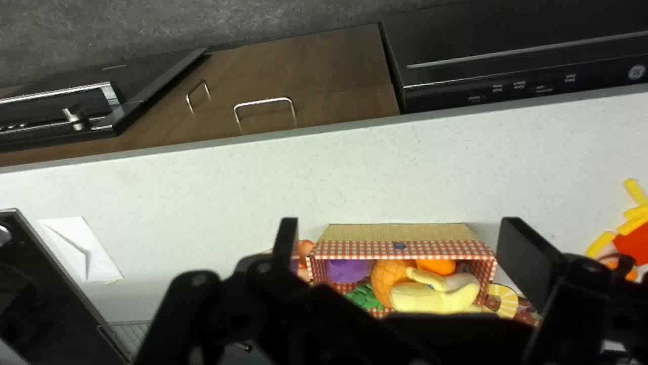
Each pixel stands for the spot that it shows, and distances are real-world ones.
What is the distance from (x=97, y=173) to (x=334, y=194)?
14.87 inches

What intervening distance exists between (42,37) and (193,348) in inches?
66.59

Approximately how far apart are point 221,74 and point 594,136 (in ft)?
2.670

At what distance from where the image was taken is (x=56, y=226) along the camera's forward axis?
2.159 feet

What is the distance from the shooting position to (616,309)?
111 millimetres

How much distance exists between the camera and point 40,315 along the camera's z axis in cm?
74.3

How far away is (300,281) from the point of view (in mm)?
107

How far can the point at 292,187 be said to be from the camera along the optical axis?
1.939ft

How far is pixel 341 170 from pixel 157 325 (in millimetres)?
486

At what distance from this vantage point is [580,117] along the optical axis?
0.499 meters

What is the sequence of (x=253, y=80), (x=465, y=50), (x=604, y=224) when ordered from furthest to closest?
(x=253, y=80) → (x=465, y=50) → (x=604, y=224)

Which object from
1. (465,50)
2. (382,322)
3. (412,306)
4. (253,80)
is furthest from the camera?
(253,80)

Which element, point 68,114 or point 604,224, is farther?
point 68,114

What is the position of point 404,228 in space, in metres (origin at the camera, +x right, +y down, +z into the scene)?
(0.128, 0.075, 0.604)

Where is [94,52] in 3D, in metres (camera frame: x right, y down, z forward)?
(-0.845, -0.476, 1.362)

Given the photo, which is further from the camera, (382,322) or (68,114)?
(68,114)

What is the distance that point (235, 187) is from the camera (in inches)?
23.45

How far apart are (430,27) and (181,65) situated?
2.158 feet

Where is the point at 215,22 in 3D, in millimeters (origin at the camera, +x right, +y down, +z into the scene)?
(-380, -558, 1291)

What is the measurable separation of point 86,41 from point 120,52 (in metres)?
0.118

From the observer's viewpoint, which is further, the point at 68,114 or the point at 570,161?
the point at 68,114

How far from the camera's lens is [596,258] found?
621 mm

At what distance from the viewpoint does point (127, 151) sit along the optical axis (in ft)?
1.931
